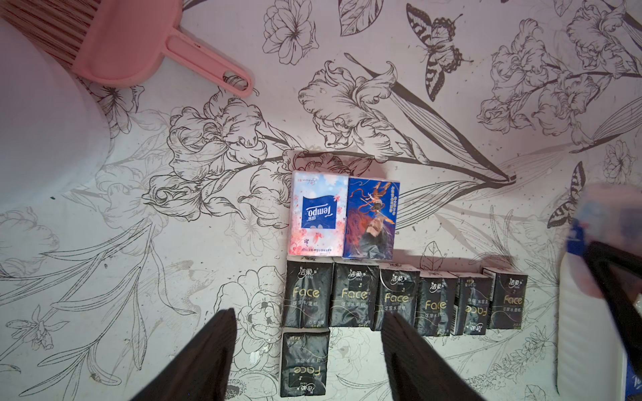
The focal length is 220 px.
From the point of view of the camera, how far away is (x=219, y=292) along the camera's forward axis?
0.745 feet

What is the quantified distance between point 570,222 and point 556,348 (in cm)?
16.1

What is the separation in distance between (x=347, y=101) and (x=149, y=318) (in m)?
0.281

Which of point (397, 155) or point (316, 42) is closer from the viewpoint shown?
point (316, 42)

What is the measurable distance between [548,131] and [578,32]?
0.385 ft

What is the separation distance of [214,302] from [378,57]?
29.0 cm

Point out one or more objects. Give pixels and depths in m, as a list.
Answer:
- seventh black packet (303, 361): 0.225 m
- blue illustrated packet (371, 219): 0.219 m

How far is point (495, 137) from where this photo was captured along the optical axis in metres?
0.266

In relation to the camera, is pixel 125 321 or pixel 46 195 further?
pixel 125 321

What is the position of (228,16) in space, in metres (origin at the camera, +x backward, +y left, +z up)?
(-0.212, 0.078, 0.159)

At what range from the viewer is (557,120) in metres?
0.279

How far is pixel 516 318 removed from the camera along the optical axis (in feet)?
0.857

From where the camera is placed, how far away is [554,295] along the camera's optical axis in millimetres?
298

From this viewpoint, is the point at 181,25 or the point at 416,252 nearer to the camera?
the point at 181,25

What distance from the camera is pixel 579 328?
10.81 inches

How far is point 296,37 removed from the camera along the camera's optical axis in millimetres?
223

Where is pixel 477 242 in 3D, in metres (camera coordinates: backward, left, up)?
(-0.273, -0.201, -0.052)

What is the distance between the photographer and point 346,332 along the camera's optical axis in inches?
9.99
